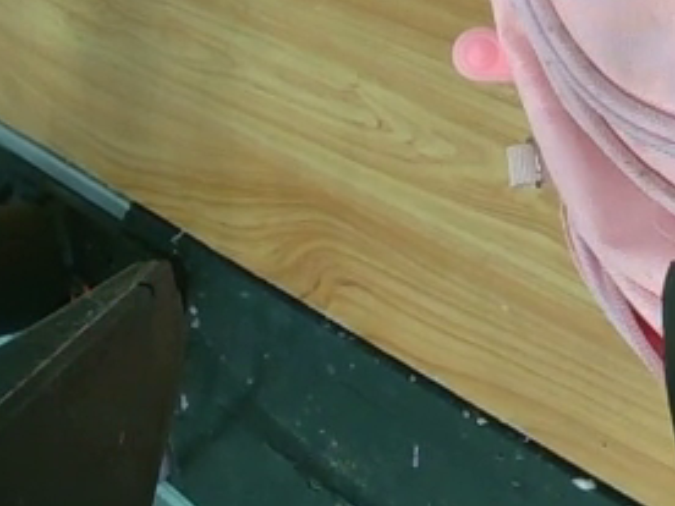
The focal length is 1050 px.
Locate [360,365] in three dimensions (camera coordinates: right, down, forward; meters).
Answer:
(0.009, 0.041, 0.392)

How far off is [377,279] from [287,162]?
0.06 m

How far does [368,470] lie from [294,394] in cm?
4.6

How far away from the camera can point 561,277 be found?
1.046 ft

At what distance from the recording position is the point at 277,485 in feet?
1.43

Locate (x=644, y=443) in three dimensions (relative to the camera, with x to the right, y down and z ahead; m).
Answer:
(0.091, 0.056, 0.308)

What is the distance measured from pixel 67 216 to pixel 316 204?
167 mm

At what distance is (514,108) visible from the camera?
1.052 ft

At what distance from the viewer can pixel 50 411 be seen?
10.3 cm

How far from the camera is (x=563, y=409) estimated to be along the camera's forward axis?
0.33 meters

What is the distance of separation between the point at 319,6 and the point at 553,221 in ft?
0.41

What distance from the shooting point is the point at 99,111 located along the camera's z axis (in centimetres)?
50.1

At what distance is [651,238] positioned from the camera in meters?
0.23

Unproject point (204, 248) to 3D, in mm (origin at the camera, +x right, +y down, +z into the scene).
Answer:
(-56, -3, 454)

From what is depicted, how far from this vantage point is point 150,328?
0.14m

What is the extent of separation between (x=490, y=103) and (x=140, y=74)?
0.20 metres

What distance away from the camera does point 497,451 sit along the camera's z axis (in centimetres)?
34.9

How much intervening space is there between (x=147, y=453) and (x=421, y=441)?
0.25m
